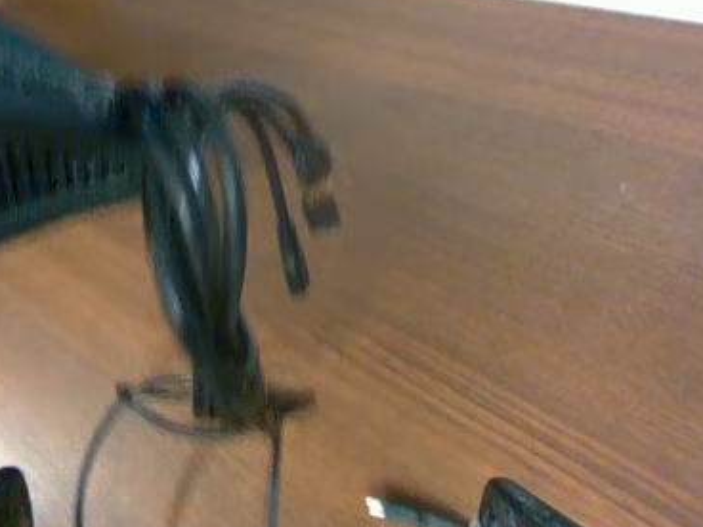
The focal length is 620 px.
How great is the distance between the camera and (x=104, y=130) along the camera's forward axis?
0.15 meters

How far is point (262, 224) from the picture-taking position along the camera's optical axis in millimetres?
538

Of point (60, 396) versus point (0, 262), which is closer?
point (60, 396)

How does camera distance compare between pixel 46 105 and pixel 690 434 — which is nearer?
pixel 46 105

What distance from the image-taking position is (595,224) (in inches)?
18.96

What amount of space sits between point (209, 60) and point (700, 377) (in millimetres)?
557

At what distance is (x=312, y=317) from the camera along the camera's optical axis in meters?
0.47

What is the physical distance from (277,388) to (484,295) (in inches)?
6.40

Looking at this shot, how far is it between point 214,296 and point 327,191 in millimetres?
397

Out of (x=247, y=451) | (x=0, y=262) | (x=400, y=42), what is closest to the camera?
(x=247, y=451)

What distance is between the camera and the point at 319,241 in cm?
51.6

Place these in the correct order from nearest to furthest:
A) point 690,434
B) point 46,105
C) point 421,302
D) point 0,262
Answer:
point 46,105 < point 690,434 < point 421,302 < point 0,262

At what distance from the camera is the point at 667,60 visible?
56.3 centimetres

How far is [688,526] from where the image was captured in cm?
36.0

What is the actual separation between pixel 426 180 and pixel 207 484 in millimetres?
299

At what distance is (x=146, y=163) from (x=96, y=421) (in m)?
0.36

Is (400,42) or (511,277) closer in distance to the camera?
(511,277)

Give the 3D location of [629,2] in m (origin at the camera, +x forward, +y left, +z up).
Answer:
(0.602, -0.244, 0.232)

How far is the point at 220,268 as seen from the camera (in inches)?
5.92

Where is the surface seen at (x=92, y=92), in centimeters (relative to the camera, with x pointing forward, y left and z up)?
(15.7, 6.8, 4.5)

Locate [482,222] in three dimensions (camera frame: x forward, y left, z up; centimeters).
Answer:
(50.0, -9.8, 3.1)

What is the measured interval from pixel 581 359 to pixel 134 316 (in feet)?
1.11

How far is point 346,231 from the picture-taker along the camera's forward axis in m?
0.52
